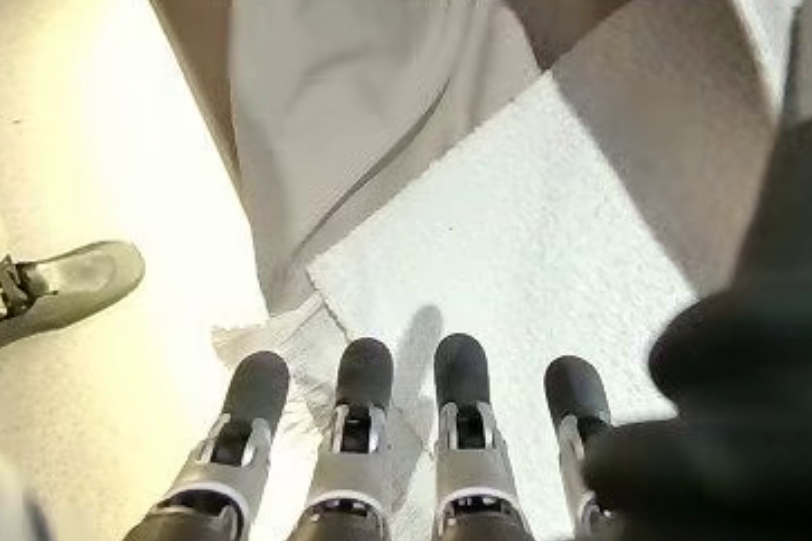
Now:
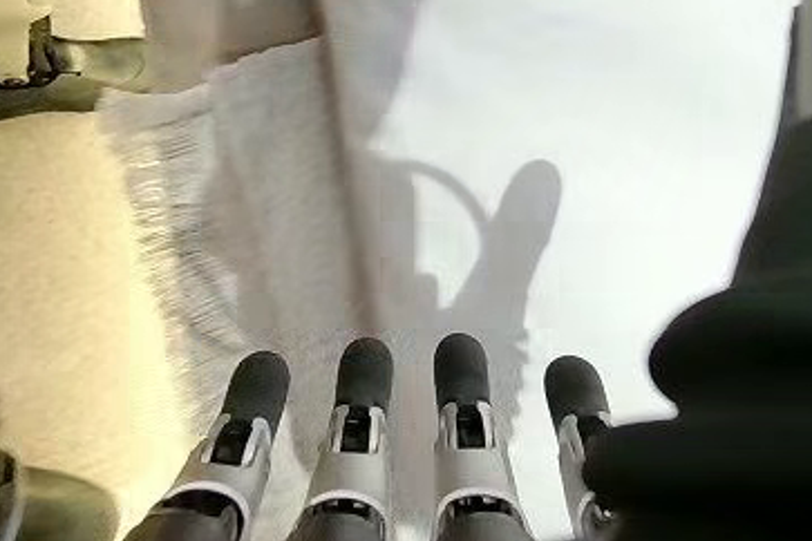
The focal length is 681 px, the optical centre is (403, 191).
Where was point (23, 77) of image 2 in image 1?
[1, 310]
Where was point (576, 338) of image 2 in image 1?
hidden
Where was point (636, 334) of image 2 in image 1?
hidden
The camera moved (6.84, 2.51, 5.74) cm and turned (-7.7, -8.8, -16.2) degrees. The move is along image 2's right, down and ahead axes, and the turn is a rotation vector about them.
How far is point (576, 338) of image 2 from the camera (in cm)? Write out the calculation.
Same point in image 1: hidden, so can't triangulate
Depth ≈ 21.7 cm
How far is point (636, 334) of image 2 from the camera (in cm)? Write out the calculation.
Same point in image 1: hidden, so can't triangulate
Depth ≈ 21.2 cm
